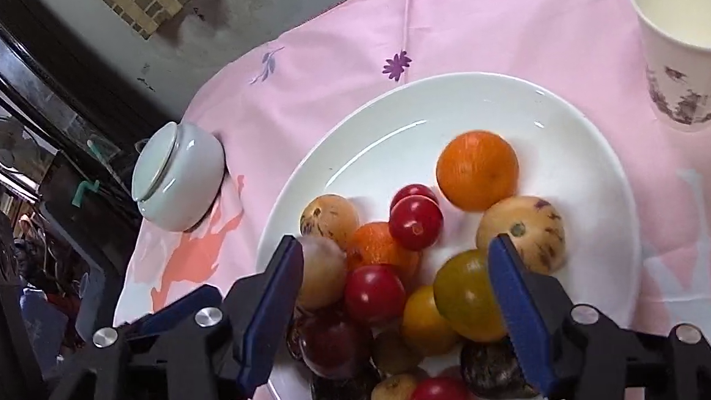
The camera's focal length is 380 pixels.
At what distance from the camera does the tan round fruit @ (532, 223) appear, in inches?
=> I'd estimate 6.7 inches.
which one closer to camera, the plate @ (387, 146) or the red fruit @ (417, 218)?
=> the red fruit
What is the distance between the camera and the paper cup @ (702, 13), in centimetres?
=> It's roughly 14.5 centimetres from the lens.
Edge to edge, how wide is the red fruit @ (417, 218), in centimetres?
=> Around 3.1 centimetres, I'd say.
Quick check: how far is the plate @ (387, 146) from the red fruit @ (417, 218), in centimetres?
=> ~8.4 centimetres
